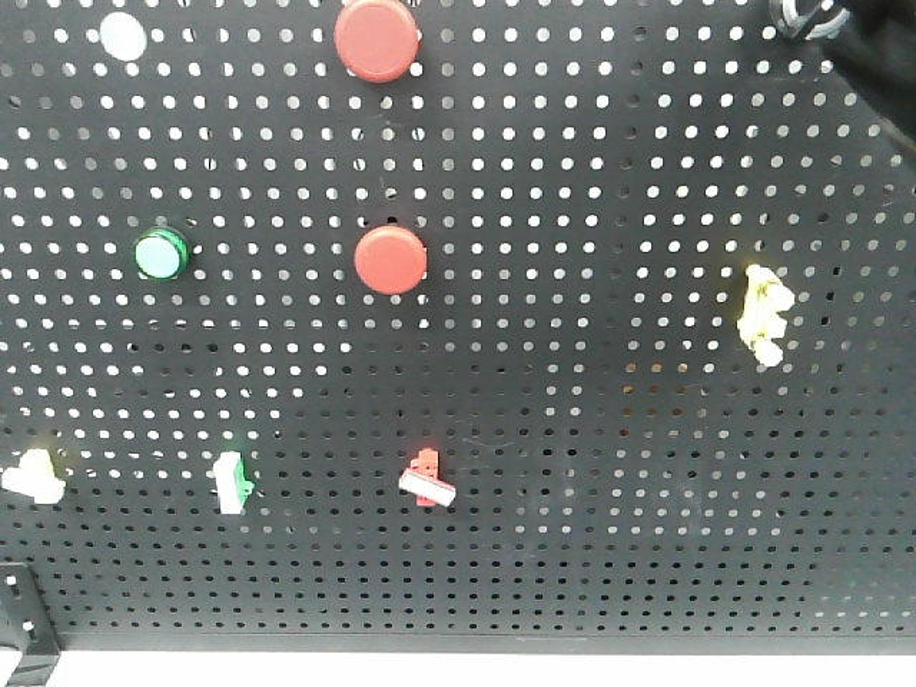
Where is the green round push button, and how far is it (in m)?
(161, 254), 0.386 m
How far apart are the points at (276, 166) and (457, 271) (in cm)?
11.3
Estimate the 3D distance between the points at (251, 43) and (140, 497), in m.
0.306
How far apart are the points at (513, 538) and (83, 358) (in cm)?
30.2
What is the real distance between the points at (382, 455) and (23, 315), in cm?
23.0
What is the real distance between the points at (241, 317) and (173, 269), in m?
0.046
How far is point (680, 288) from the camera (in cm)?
40.8
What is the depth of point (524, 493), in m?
0.473
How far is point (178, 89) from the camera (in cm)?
36.1
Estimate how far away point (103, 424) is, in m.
0.452
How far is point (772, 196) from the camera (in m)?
0.387
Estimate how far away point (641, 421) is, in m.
0.447
